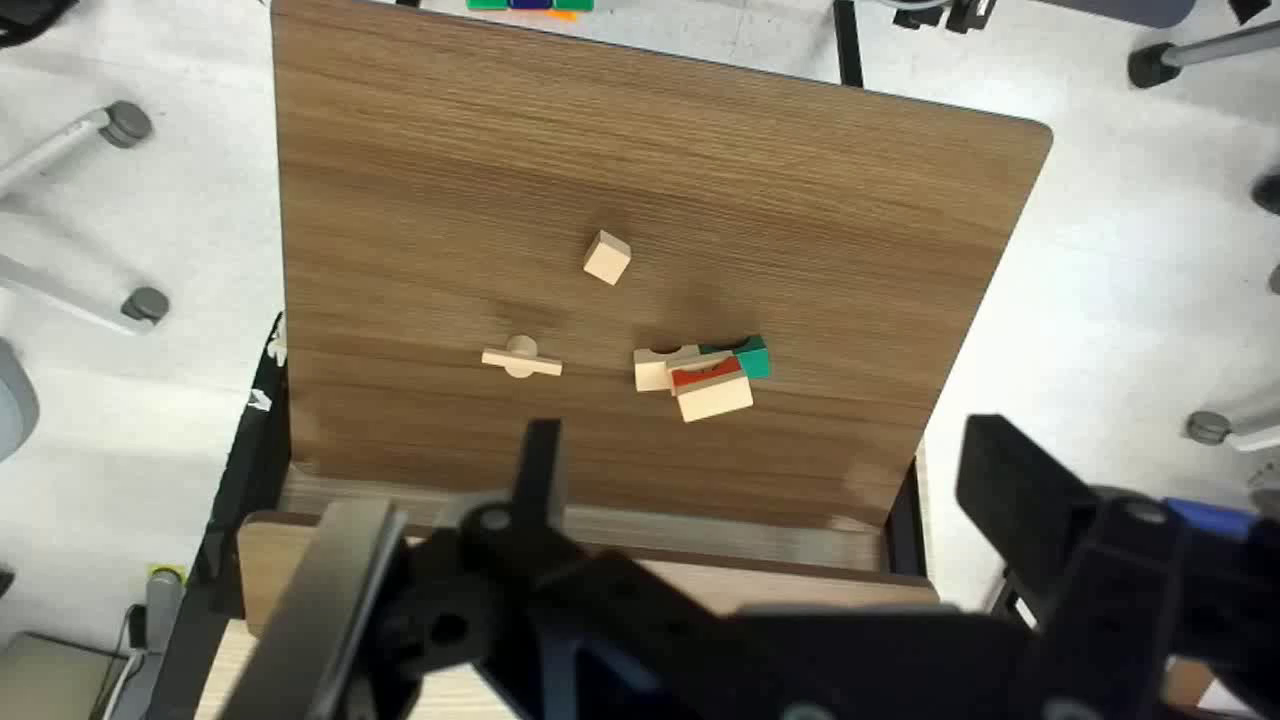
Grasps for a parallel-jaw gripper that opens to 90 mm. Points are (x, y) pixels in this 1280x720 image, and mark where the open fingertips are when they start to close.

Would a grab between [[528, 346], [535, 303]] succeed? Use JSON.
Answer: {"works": false, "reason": "finger_hits_object"}

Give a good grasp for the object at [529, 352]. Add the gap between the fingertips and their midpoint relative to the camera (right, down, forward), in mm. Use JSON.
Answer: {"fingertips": [[522, 326], [530, 379]], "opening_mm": 56, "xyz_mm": [-106, -9, 680]}

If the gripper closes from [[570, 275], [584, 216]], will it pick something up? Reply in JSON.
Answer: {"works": false, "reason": "slips"}

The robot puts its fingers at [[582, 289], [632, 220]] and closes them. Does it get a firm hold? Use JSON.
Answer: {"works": true}

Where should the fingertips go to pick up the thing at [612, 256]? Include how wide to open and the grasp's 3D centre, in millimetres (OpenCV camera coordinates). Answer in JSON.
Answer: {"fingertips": [[580, 241], [633, 270]], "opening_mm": 53, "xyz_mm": [-30, -93, 639]}

